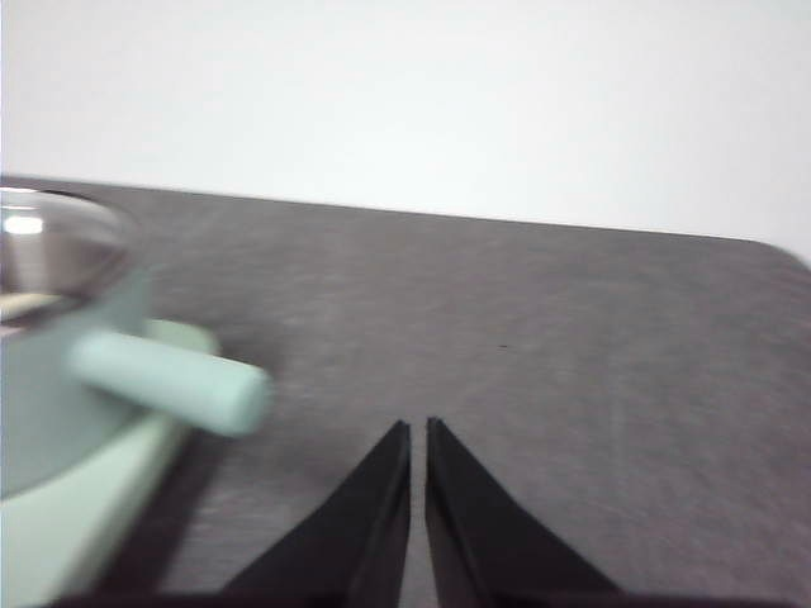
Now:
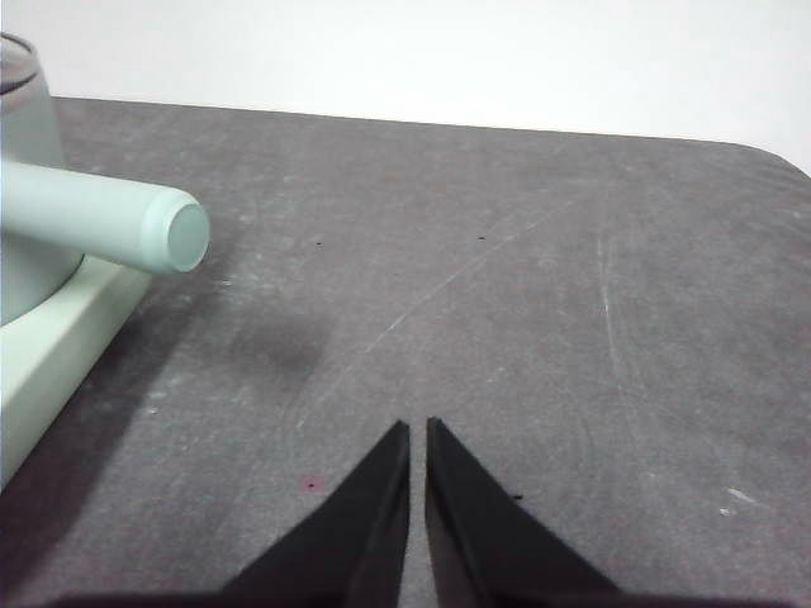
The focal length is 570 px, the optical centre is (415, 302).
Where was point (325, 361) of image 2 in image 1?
hidden
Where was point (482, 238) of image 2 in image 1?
[504, 347]
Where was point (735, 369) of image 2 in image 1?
[733, 498]
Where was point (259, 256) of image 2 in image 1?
[301, 362]
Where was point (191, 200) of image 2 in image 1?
[254, 373]
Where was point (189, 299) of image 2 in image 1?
hidden
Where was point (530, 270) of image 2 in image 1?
[546, 383]
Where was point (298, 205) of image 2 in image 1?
[338, 308]
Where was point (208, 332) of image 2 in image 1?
[255, 443]
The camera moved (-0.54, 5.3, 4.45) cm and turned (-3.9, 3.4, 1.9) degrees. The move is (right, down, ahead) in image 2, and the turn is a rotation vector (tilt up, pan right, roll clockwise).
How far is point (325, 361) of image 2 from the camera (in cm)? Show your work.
Match in image 1: hidden, so can't triangulate
Estimated depth ≈ 31.5 cm
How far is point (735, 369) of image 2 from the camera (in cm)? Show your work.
Match in image 1: (733, 498)
Lens distortion: small
Without the rotation = (733, 498) rotated by (3.9, -3.4, -1.9) degrees = (690, 441)
Parallax in y = 441 − 369 = 72 px
Pixels from centre = 441 − 302 = 139 px
Depth = (focal length × move down − pixels from centre × move ahead) / parallax = (570 × 5.3 − 139 × 4.45) / 72 = (3021 − 618.55) / 72 = 2402.45 / 72 = 33.4 cm
